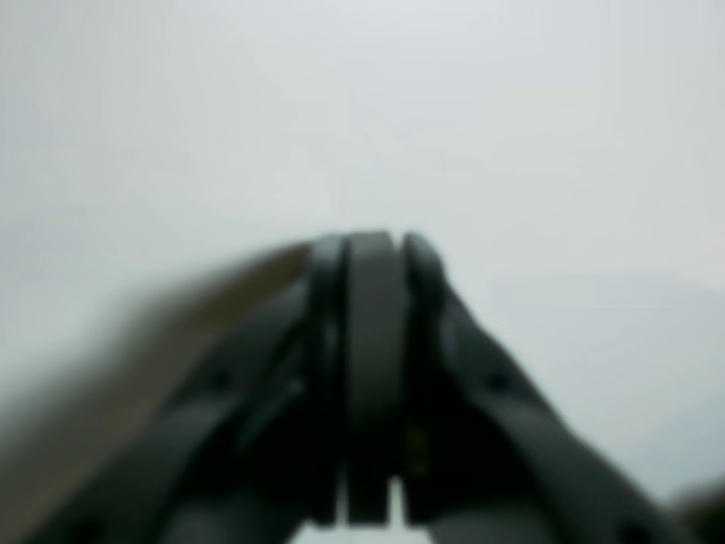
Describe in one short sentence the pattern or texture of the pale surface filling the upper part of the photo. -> It looks plain and smooth, with no clear pattern.
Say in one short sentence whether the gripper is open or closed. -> The gripper looks closed, with its dark fingers together in the middle.
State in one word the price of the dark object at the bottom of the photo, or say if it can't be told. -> Unknown
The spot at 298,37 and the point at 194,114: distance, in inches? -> 0.8 inches.
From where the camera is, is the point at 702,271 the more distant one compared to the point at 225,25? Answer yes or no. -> Yes.
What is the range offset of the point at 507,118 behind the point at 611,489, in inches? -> 2.4 inches.
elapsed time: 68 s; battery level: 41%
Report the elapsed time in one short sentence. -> The elapsed time is 68 seconds.
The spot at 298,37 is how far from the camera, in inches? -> 4.3 inches.
